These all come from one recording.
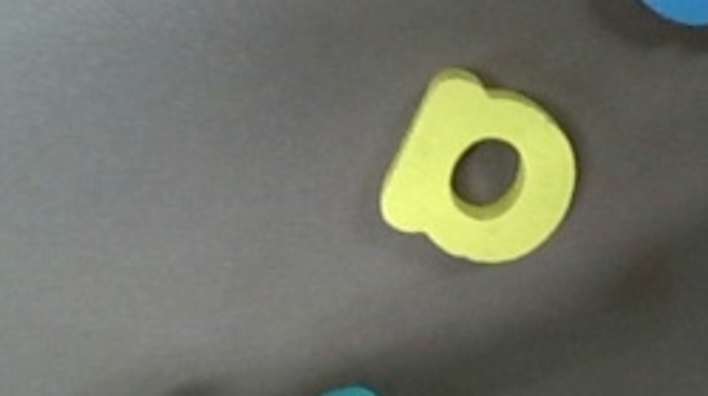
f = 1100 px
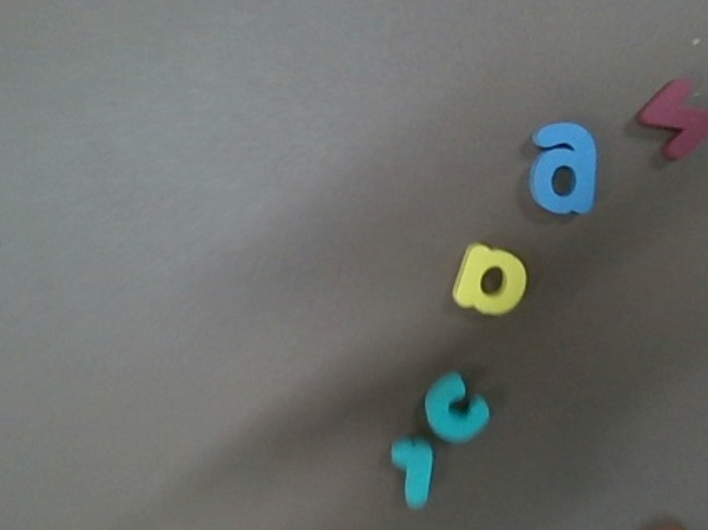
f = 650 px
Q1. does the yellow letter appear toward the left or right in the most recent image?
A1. Right

